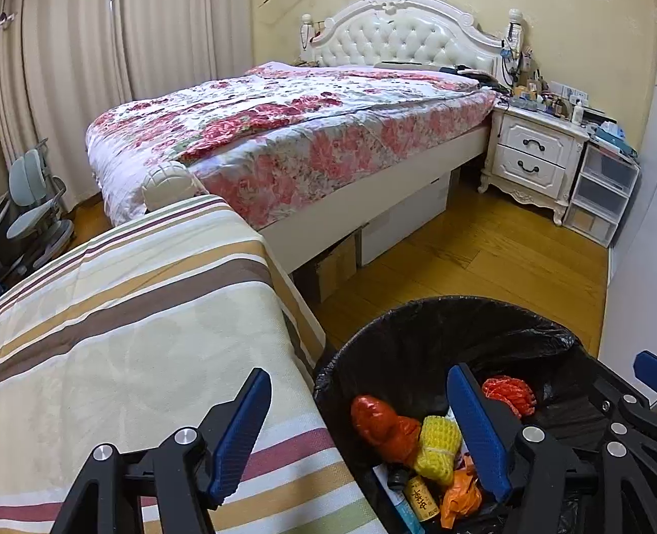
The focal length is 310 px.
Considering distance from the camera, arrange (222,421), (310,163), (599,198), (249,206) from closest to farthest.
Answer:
(222,421), (249,206), (310,163), (599,198)

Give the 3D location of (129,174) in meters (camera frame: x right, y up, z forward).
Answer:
(-0.395, 0.189, 0.508)

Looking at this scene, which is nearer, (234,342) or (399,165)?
(234,342)

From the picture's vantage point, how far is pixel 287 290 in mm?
316

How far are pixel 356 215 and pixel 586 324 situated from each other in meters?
0.942

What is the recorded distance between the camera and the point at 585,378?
199mm

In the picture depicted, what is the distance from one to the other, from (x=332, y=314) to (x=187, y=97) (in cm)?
162.3

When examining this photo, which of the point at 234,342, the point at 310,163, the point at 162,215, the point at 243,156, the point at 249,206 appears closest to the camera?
the point at 234,342

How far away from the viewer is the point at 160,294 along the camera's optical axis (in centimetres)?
21.7

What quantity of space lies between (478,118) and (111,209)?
1.470m

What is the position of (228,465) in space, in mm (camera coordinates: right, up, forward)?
(-28, -52, 69)

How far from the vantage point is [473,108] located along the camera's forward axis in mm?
1178

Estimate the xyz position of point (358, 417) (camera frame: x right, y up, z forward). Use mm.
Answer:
(23, -122, 233)

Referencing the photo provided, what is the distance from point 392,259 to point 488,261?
405 mm

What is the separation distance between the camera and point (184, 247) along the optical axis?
268 mm

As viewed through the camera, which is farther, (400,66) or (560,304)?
(400,66)

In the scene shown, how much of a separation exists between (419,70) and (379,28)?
66.2 cm

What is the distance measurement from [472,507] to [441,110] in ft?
3.846

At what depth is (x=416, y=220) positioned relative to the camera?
4.266 feet

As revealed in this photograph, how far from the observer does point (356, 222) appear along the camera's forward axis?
3.091 ft

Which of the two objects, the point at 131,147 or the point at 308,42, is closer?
the point at 131,147

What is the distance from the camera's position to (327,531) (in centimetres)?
9.6

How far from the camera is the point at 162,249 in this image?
0.268 m
